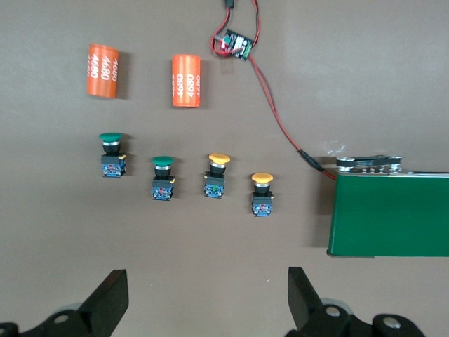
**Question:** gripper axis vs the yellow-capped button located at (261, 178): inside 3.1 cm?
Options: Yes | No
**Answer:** No

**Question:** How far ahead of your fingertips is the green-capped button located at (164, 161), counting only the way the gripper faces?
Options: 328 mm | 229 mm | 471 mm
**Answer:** 328 mm

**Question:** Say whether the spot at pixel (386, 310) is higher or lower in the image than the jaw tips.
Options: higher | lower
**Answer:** lower

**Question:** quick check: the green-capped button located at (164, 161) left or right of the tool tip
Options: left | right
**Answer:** left

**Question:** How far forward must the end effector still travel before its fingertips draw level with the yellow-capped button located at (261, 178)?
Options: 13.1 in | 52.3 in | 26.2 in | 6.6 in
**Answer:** 13.1 in

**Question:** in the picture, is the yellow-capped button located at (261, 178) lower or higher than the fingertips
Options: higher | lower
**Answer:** higher

